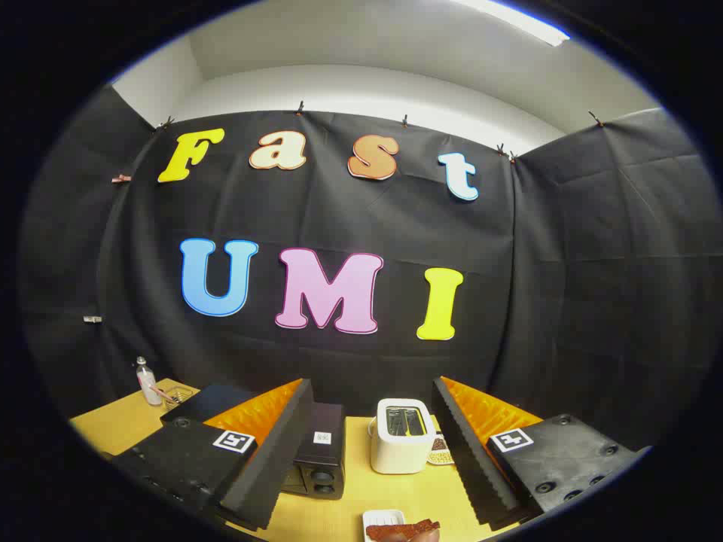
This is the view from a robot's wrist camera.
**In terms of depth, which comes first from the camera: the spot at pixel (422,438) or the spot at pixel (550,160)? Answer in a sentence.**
It's the spot at pixel (422,438).

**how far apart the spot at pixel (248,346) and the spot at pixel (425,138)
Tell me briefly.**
Best guess: 1.22 metres.

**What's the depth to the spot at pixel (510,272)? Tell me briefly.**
0.93 metres or so.

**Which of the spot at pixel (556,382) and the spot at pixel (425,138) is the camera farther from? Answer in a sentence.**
The spot at pixel (425,138) is the farther one.

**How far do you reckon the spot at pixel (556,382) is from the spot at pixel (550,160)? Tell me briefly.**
About 1.03 metres apart.

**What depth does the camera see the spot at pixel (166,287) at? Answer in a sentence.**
That's 0.73 metres.

